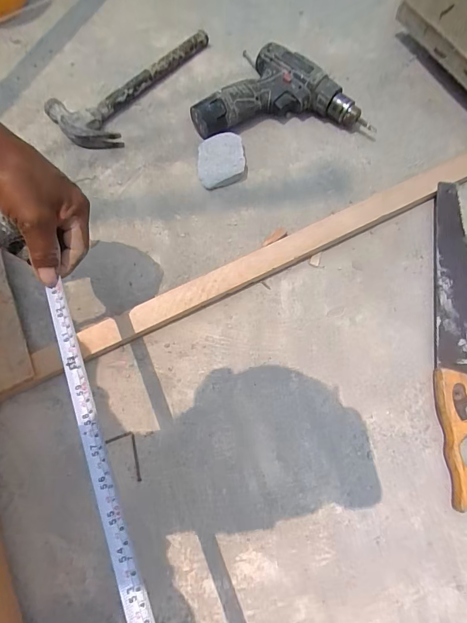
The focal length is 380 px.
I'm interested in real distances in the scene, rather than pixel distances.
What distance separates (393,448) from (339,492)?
0.265 feet

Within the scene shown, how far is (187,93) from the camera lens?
2.021ft

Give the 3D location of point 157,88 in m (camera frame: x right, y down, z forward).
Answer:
(-0.122, -0.359, 0.611)

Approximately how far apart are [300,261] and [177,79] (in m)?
0.374

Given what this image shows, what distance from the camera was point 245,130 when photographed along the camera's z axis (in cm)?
58.2

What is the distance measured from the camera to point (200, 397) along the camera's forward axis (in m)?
0.456

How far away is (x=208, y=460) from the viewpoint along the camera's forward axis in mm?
432

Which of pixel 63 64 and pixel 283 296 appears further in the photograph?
pixel 63 64

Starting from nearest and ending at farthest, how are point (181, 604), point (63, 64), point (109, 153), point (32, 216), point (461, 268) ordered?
1. point (32, 216)
2. point (181, 604)
3. point (461, 268)
4. point (109, 153)
5. point (63, 64)

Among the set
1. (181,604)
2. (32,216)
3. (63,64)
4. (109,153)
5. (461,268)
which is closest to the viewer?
(32,216)

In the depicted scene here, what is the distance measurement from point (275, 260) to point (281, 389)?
0.164m

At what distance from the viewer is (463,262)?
1.635ft

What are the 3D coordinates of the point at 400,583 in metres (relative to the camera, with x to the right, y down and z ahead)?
(0.172, 0.280, 0.389)

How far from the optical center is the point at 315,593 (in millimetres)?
387

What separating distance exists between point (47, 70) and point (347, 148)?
521mm

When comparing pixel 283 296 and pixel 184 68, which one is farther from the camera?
pixel 184 68

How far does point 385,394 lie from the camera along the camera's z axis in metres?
0.453

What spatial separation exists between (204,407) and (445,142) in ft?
1.700

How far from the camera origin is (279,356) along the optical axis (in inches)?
18.47

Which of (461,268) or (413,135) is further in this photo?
(413,135)

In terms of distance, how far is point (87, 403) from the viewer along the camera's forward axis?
312mm

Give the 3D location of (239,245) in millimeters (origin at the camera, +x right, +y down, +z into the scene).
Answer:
(8, -91, 523)

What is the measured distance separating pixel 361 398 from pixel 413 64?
22.29 inches
